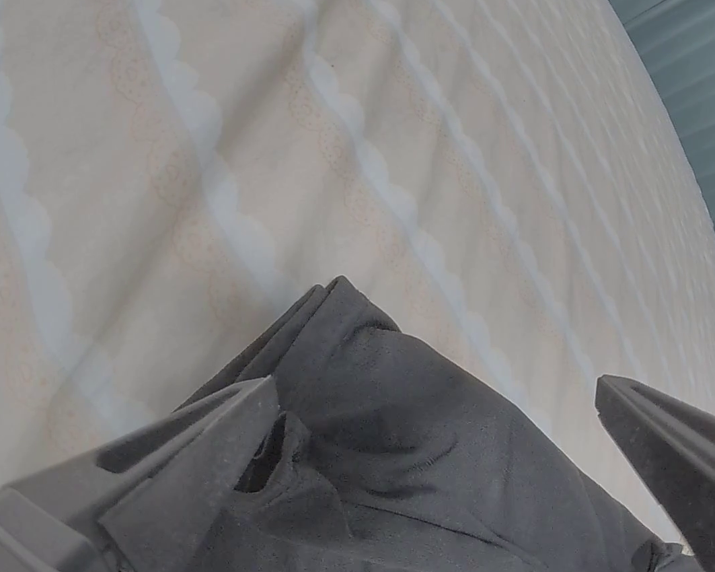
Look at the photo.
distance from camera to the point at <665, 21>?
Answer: About 0.720 meters.
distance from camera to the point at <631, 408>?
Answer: About 0.066 meters.
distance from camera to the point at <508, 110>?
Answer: About 0.241 meters.
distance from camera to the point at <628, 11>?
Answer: About 0.797 meters.
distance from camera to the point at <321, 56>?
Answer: About 0.166 meters.
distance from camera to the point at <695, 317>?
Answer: About 0.459 meters.
